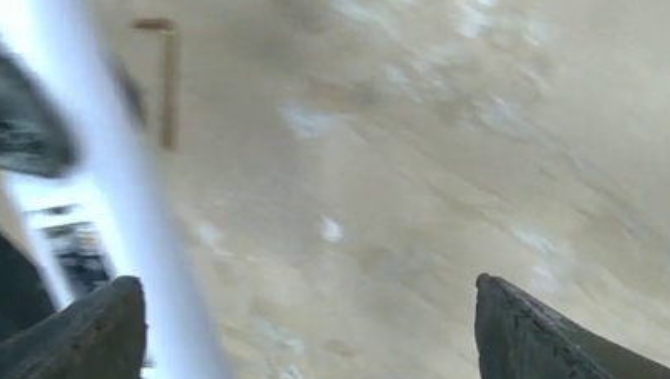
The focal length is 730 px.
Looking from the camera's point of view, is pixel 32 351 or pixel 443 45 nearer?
pixel 32 351

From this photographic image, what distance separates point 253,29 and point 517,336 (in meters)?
0.22

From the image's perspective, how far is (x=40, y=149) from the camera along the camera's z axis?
6.82 inches

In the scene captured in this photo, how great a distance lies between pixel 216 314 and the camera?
326 mm

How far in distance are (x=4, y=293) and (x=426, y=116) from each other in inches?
9.84

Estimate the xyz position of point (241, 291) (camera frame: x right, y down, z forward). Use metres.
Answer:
(-0.042, 0.045, 0.321)

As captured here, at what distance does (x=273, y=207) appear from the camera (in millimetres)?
312

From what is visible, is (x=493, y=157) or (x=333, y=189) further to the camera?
(x=333, y=189)

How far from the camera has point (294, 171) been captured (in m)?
0.31

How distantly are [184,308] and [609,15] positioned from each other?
0.17 m

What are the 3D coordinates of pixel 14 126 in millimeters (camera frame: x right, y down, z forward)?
(-78, -15, 172)

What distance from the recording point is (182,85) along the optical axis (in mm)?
329

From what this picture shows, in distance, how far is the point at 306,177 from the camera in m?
0.30

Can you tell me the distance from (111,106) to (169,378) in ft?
0.25

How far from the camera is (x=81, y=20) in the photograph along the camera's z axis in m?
0.18

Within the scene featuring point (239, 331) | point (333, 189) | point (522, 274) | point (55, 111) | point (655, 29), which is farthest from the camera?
point (239, 331)

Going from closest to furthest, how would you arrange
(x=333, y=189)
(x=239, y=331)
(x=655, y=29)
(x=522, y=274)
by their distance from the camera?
(x=655, y=29) → (x=522, y=274) → (x=333, y=189) → (x=239, y=331)

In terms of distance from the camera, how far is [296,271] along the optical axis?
12.16 inches

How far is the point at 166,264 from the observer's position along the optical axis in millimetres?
195

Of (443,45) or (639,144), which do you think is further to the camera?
(443,45)

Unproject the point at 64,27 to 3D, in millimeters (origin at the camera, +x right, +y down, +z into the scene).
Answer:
(-66, -40, 174)

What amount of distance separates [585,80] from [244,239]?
0.15 meters

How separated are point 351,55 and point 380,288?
9.4 cm
